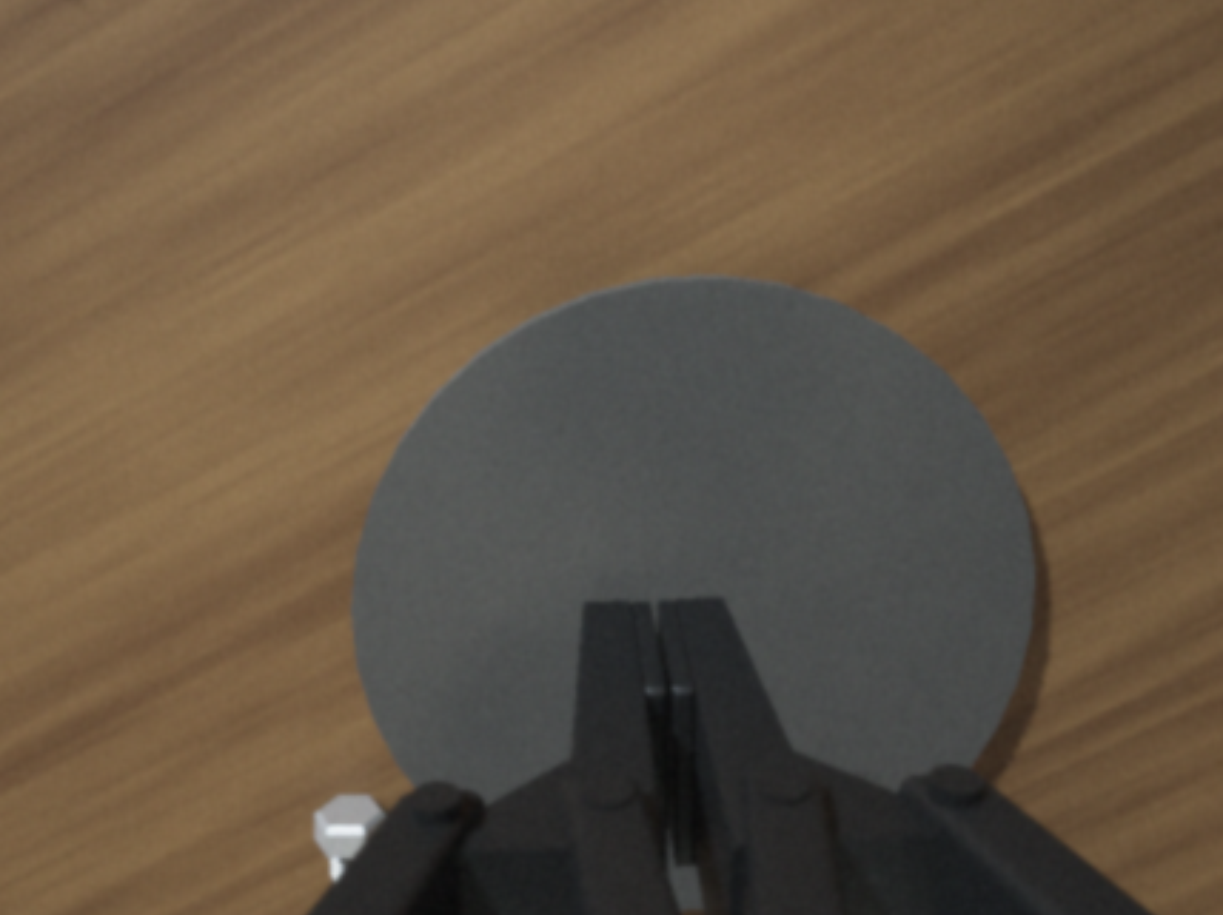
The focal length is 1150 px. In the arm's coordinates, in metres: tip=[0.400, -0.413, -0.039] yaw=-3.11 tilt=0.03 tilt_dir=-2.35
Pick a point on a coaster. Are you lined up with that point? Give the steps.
Coaster: at (697, 494)
Where the gripper would land: (638, 608)
Error right in the picture: about 0.009 m
Error up in the picture: about 0.018 m
Picture right, in the arm's axes = (cos(yaw), sin(yaw)) = (cos(-3.11), sin(-3.11)) = (-1.000, -0.032)
Picture up, in the arm's axes = (-sin(yaw), cos(yaw)) = (0.032, -1.000)
Move = error right * picture right + error up * picture up = 0.009 * (-1.000, -0.032) + 0.018 * (0.032, -1.000) = (-0.008, -0.018) m
Target = tip + move = (0.400, -0.413) + (-0.008, -0.018) = (0.392, -0.431) m
Length of the move = sqrt((-0.008)^2 + (-0.018)^2) = 0.01970 m
Lined up (within 0.02 m)? 0.01970 < 0.02, so yes
